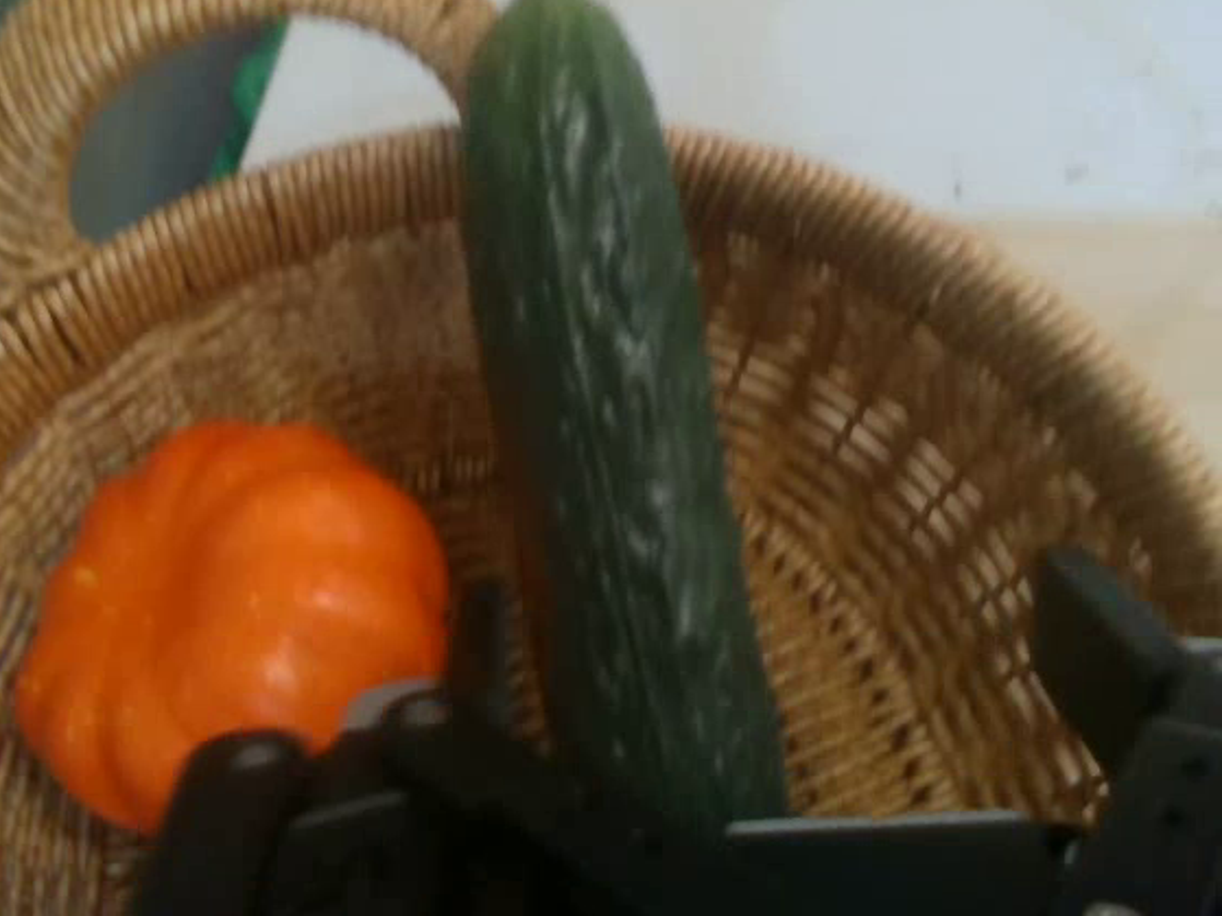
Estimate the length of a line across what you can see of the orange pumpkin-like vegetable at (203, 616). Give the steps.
Physical size ≈ 7.5 cm
Edge pixels: (21, 726), (409, 494)
Apparent size = √((409 − 21)² + (726 − 494)²) = 452 px
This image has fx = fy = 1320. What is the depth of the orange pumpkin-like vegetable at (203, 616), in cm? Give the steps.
Distance from the camera = focal length × physical size / apparent size = 1320 × 7.5 / 452 = 21.9 cm
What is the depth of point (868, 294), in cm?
23.5
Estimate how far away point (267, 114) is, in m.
0.348
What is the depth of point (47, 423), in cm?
23.9
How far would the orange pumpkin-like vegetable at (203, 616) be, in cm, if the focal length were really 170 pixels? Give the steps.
Distance from the camera = focal length × physical size / apparent size = 170 × 7.5 / 452 = 2.8 cm
